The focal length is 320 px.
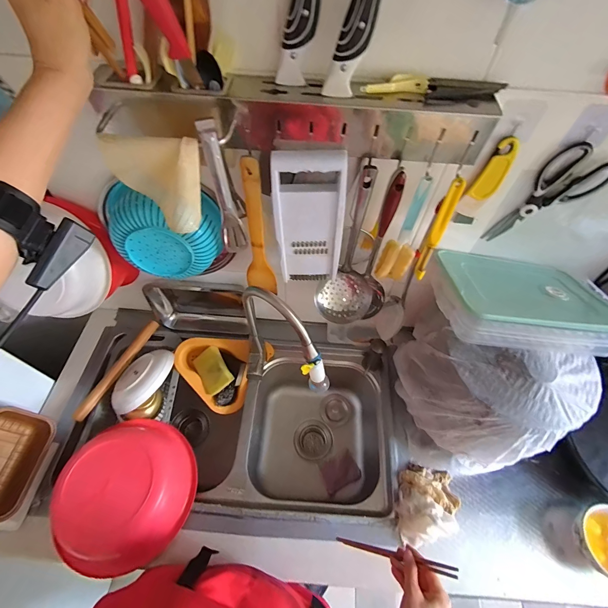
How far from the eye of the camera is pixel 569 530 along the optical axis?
69.0cm

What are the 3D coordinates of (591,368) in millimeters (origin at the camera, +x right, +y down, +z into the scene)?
(553, 123, 611)

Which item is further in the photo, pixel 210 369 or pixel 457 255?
pixel 210 369

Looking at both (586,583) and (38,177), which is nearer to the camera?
(38,177)

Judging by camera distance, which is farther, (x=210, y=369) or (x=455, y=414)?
(x=210, y=369)

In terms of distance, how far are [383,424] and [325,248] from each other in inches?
19.84

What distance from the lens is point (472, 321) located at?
0.540 m

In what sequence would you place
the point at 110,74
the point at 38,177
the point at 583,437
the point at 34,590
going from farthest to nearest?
1. the point at 583,437
2. the point at 34,590
3. the point at 110,74
4. the point at 38,177

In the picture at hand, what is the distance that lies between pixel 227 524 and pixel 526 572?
0.625 m

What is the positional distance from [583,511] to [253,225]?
0.896 metres

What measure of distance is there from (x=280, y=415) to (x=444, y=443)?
0.494 m

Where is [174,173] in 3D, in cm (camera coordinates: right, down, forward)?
(-16.3, -16.4, 39.9)

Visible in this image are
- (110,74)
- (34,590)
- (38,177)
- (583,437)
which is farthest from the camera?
(583,437)

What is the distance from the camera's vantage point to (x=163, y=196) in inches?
16.49

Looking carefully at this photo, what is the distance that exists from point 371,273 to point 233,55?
1.348 ft

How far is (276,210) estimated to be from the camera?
0.492m

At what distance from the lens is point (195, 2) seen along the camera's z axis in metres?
0.322

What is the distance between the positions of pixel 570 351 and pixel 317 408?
0.673 meters

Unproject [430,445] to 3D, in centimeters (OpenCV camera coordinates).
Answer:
(32.5, 36.5, 81.8)

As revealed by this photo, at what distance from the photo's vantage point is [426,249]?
1.719ft

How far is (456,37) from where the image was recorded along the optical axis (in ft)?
1.223

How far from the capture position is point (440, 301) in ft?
2.143

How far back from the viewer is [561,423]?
0.551 meters
